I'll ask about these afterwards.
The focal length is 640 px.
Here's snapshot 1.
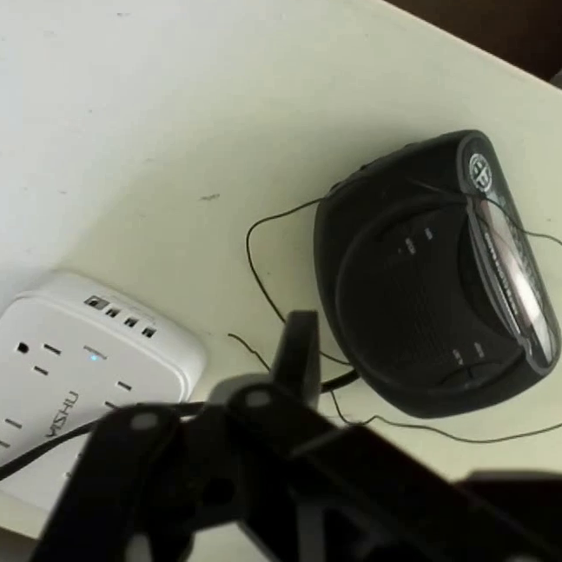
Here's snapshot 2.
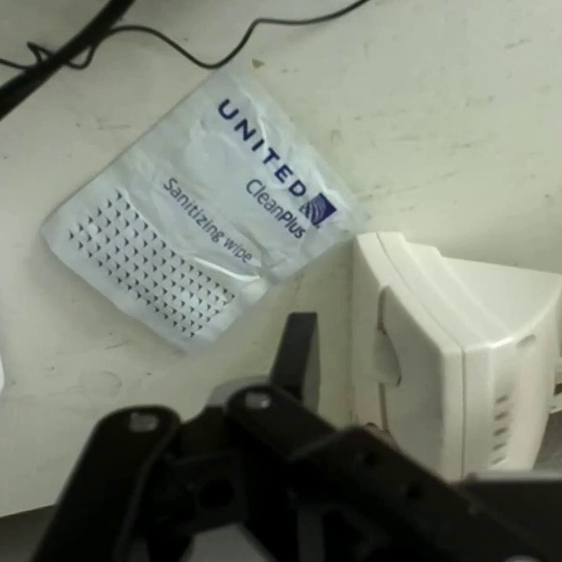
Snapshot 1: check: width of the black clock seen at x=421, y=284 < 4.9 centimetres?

no

